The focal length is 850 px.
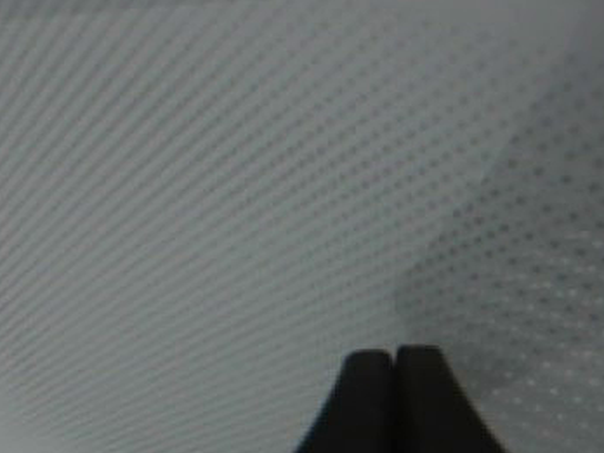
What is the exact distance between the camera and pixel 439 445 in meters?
0.089

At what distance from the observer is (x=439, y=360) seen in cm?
11.3

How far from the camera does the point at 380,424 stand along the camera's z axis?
9.5 centimetres

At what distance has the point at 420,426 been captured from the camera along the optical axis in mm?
93

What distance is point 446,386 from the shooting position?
0.337ft

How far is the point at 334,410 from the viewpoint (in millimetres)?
99
